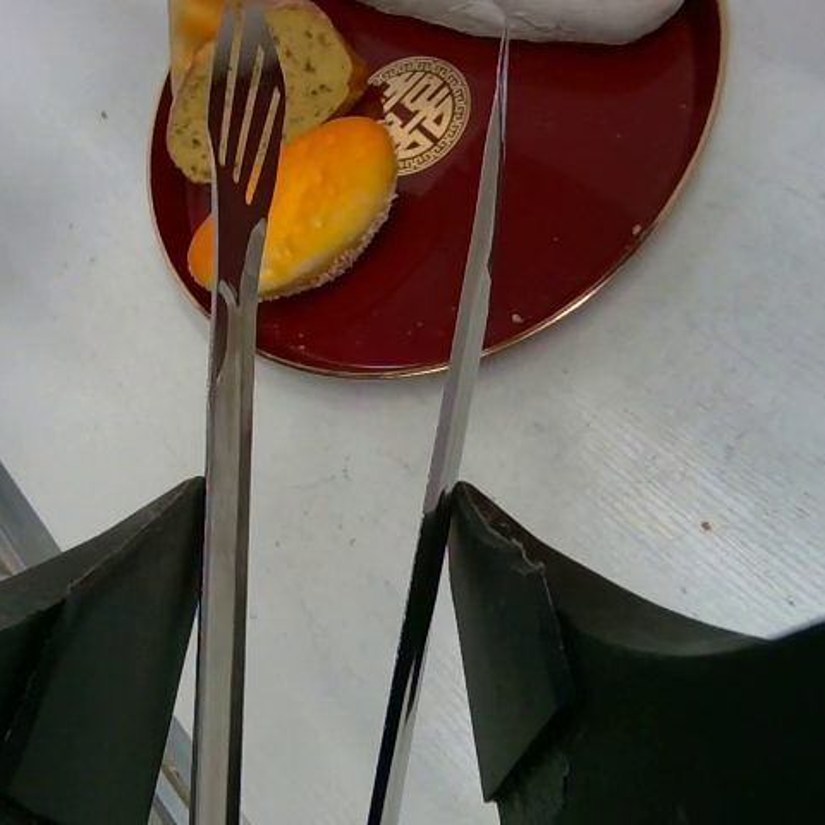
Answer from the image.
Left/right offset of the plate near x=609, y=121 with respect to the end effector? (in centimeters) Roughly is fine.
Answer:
13 centimetres to the right
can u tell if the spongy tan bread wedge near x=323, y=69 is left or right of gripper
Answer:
left
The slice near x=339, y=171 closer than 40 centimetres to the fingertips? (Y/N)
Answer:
Y
